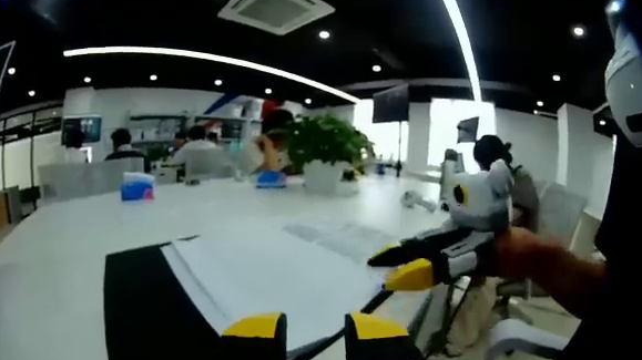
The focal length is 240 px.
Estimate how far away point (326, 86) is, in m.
5.287
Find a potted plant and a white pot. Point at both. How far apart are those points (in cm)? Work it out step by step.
Potted plant: pixel (324, 145), depth: about 80.3 cm
White pot: pixel (324, 175), depth: about 88.5 cm
Offset across the image: about 9.4 cm
Depth offset = 88.5 - 80.3 = 8.2 cm
Distance = sqrt(offset across the image^2 + depth offset^2) = sqrt(9.4^2 + 8.2^2) = 12.5 cm
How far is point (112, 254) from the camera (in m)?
0.276
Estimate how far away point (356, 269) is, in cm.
29.1
